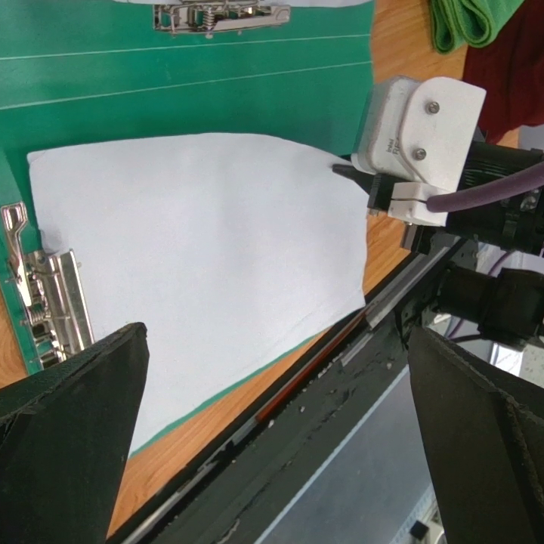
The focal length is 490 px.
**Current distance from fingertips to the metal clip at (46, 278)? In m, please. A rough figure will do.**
0.17

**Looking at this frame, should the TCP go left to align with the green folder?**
yes

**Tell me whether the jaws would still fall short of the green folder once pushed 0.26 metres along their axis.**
no

